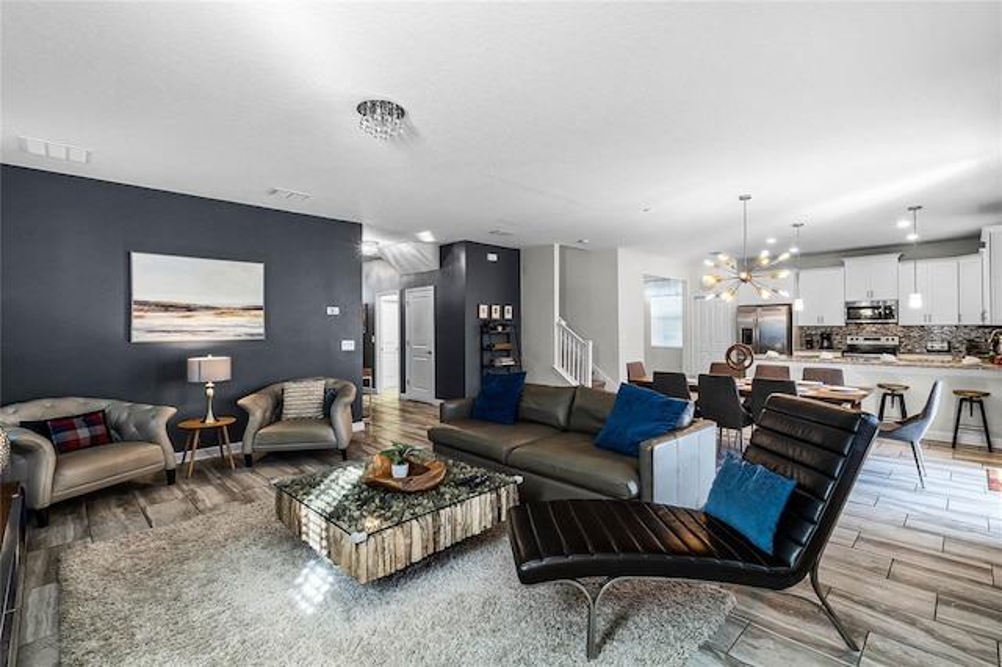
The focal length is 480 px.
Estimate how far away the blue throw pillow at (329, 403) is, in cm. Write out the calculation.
Edge pixels: (331, 387), (327, 417)
Actual size ≈ 31.3 cm
Apparent size = √((331 − 327)² + (417 − 387)²) = 30 px
Depth = focal length × actual size / apparent size = 480 × 31.3 / 30 = 500.8 cm
